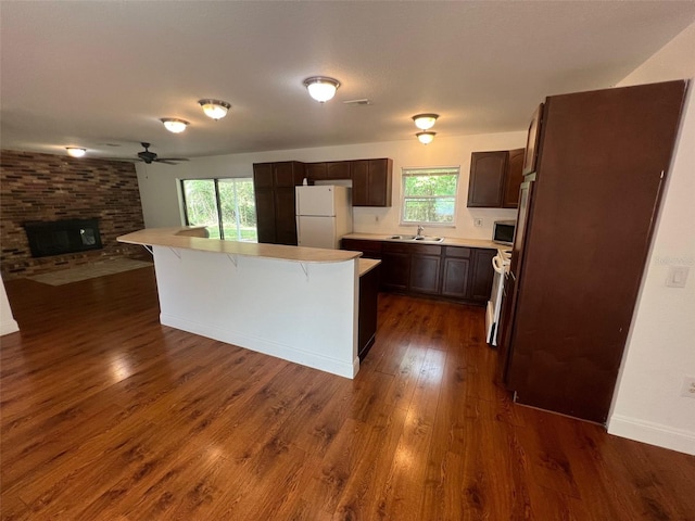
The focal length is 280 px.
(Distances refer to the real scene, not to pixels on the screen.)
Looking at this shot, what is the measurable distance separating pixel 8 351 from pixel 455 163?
226 inches

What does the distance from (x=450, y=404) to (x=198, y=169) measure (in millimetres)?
6713

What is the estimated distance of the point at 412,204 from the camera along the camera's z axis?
15.7ft

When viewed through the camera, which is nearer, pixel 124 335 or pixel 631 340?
pixel 631 340

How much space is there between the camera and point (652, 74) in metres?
1.82

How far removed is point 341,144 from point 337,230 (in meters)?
1.51

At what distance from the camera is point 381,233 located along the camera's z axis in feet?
16.3

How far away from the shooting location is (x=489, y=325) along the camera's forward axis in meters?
3.02

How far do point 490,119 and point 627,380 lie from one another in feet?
9.35

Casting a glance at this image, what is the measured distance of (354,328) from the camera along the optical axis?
2.39 meters

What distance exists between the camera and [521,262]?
1951 millimetres

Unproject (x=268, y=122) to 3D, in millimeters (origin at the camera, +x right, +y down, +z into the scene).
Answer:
(-924, -1625, 3344)

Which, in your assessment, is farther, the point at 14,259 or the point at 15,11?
the point at 14,259

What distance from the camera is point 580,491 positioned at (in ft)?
4.91

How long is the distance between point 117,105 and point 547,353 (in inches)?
168

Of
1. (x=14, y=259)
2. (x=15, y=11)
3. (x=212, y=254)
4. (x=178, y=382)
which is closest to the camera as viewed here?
(x=15, y=11)

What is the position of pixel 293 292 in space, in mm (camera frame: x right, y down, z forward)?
(-484, 288, 2562)

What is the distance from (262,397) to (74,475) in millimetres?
1063

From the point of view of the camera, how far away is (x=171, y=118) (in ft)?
10.4

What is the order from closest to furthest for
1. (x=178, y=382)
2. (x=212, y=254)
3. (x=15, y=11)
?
(x=15, y=11) → (x=178, y=382) → (x=212, y=254)

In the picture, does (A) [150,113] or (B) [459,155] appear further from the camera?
(B) [459,155]

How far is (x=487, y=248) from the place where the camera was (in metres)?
3.77

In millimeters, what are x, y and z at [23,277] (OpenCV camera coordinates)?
(-6280, 326, 5520)
